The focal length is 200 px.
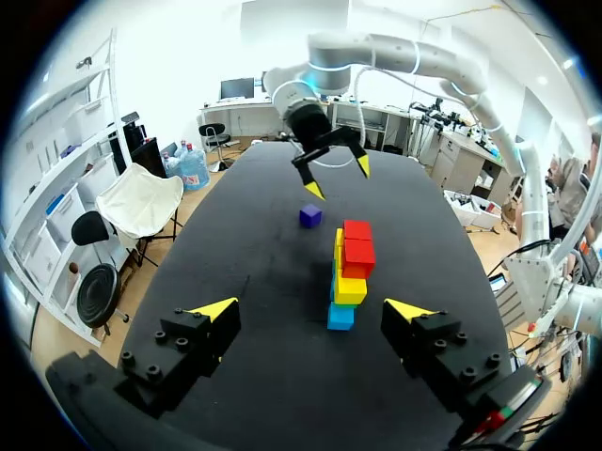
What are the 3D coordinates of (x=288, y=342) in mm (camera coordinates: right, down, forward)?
(-29, 150, 231)

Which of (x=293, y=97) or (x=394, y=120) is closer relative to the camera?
(x=293, y=97)

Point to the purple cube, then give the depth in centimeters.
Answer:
[310, 214], 37.8 centimeters

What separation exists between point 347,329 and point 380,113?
3.138m

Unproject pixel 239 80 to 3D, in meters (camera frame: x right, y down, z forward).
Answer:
(-1.117, -2.363, 2.324)

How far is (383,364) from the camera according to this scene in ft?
0.682

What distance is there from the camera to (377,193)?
0.504 meters

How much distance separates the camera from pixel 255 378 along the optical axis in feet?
0.624

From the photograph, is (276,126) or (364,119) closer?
(364,119)

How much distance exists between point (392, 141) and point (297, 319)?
3.169 m

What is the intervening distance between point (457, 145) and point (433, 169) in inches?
21.22

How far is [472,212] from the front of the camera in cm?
151.1

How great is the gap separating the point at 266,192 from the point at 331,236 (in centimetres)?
20.8

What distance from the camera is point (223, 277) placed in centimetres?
29.7

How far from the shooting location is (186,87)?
5.689 ft

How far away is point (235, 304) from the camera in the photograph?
3.99 inches

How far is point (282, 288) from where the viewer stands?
29.2 cm

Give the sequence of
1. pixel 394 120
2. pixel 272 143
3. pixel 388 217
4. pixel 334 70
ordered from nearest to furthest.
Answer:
pixel 334 70
pixel 388 217
pixel 272 143
pixel 394 120
